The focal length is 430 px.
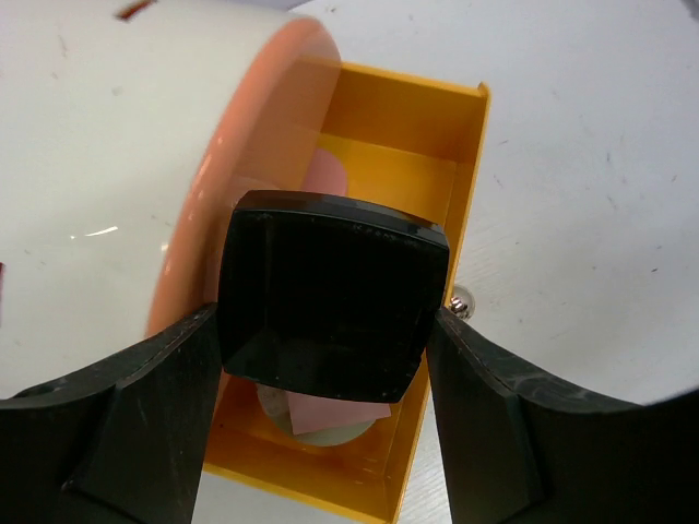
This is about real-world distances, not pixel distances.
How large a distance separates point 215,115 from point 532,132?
1.172 ft

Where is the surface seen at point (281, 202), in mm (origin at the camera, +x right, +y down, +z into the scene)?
(-18, -19, 128)

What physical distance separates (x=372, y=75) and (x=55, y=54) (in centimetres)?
14.6

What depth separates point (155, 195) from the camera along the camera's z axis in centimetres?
12.8

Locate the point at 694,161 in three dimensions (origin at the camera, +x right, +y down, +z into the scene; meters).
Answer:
(0.325, -0.097, 0.390)

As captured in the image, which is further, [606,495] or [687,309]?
[687,309]

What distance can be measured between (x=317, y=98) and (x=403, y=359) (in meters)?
0.128

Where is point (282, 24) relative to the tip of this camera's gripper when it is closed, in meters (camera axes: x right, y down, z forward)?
(-0.017, -0.107, 0.009)

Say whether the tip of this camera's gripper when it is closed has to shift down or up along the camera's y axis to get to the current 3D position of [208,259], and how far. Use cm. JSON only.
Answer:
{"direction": "up", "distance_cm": 1.9}

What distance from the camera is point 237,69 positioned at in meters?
0.141

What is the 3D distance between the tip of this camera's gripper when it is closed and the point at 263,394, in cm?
10.7

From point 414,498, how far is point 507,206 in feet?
0.852

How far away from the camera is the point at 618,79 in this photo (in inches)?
16.24

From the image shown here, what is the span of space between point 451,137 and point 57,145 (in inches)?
8.16

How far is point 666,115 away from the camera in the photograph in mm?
402

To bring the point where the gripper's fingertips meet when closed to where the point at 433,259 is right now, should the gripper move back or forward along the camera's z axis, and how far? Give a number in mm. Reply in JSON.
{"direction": "back", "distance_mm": 22}

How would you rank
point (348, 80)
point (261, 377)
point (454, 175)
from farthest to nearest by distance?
point (454, 175) > point (348, 80) > point (261, 377)

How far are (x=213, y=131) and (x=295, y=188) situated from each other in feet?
0.252

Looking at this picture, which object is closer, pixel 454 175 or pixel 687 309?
pixel 454 175

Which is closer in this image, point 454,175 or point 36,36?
point 36,36

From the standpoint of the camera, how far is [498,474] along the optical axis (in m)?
0.079

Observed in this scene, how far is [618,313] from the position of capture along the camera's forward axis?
14.25 inches

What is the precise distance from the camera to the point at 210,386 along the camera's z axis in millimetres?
128

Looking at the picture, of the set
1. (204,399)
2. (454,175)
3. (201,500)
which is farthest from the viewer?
(201,500)

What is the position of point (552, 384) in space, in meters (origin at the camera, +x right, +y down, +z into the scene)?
(0.039, 0.022, 0.080)

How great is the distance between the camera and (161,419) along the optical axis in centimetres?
9.4

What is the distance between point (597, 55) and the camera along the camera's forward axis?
420 mm
